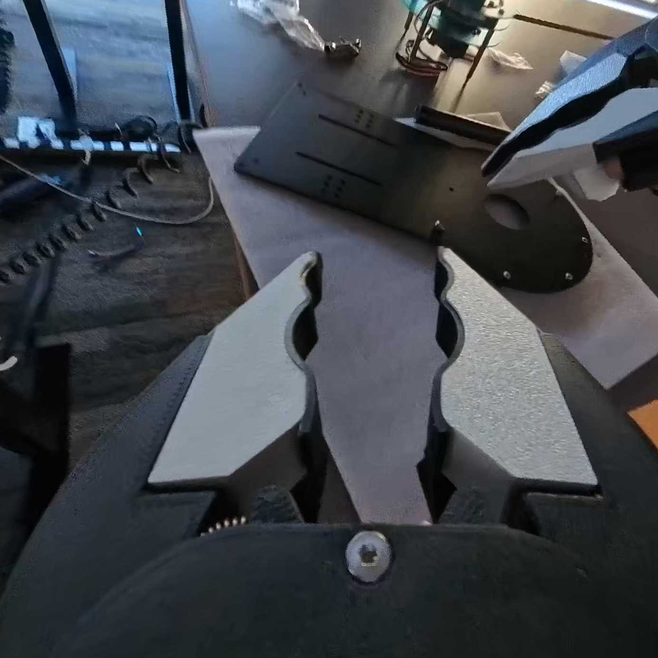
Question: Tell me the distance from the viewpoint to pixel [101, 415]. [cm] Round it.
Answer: 118 centimetres.

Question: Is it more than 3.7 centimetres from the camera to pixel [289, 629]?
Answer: Yes.

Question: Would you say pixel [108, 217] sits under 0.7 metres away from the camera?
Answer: No.

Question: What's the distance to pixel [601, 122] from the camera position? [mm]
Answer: 185 millimetres.

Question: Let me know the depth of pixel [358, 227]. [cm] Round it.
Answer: 26 centimetres.

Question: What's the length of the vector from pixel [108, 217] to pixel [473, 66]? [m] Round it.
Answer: 1.43 metres.

